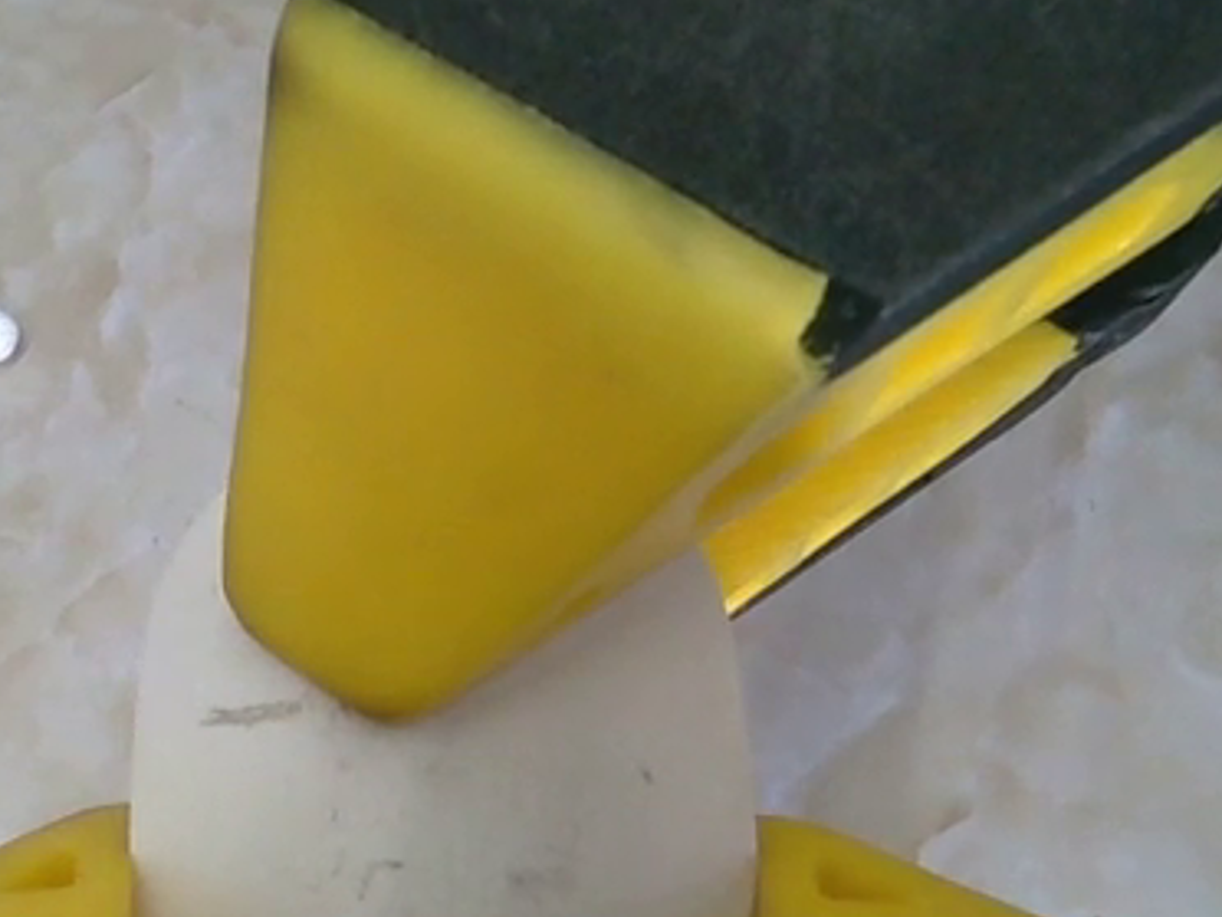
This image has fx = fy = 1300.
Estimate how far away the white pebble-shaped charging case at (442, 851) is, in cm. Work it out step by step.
Real span ≈ 3.8 cm
Endpoints: (129, 851), (757, 851)
Span in the image = 757 - 129 = 628 px
Distance from the camera = focal length * real span / span in the image = 1300 * 3.8 / 628 = 7.9 cm
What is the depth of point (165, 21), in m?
0.394
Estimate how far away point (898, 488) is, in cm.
11.1
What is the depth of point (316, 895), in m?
0.076
